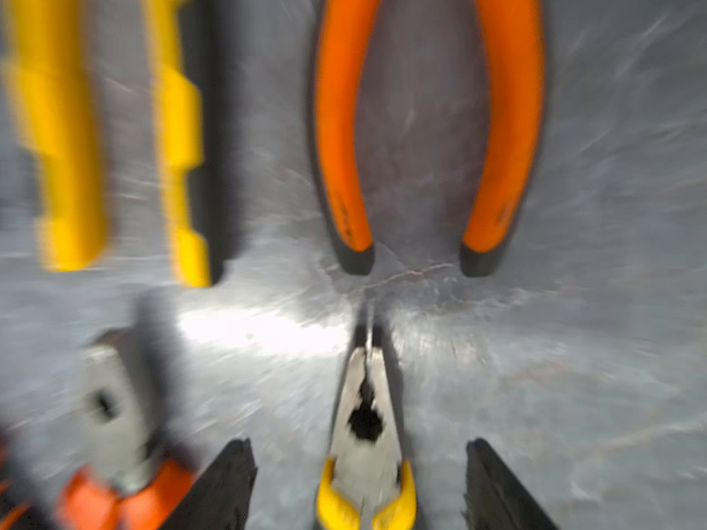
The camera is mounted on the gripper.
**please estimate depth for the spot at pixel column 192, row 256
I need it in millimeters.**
103 millimeters

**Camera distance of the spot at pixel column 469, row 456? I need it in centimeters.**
9 centimeters

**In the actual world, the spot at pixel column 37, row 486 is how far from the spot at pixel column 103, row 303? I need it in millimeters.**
97 millimeters

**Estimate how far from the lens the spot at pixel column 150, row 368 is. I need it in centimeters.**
14 centimeters

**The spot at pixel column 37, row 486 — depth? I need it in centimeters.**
16 centimeters

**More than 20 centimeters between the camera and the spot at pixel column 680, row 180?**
no

